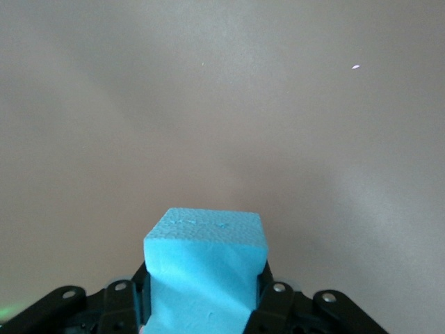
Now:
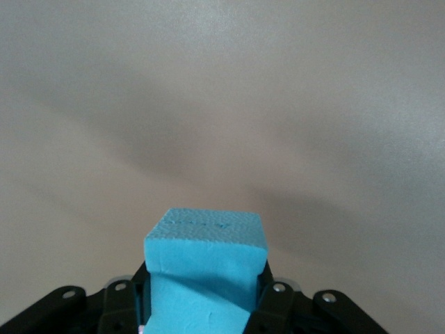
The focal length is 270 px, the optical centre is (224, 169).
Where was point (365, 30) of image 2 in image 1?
[391, 181]
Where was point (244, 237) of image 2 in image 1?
moved
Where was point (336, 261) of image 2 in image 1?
hidden
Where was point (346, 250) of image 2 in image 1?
hidden
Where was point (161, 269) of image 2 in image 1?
moved
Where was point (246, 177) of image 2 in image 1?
[283, 243]
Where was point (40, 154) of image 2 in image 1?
[130, 176]
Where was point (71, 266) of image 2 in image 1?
[108, 267]
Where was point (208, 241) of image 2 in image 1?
moved
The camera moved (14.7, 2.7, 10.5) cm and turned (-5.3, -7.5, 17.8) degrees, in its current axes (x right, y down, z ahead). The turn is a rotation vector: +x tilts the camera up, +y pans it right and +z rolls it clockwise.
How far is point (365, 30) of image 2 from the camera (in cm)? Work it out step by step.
Match in image 1: (391, 181)
Lens distortion: small
Without the rotation = (391, 181) rotated by (5.3, 7.5, -17.8) degrees = (437, 93)
Shift in x = 437 − 365 = 72 px
Pixels from centre = 437 − 224 = 213 px
Depth = (focal length × move right − pixels from centre × move ahead) / shift = (270 × 14.7 − 213 × 10.5) / 72 = (3969 − 2236.5) / 72 = 1732.5 / 72 = 24.1 cm
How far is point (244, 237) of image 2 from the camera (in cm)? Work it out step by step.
Match in image 1: it moved, so can't triangulate
Depth by eye ≈ 13.1 cm
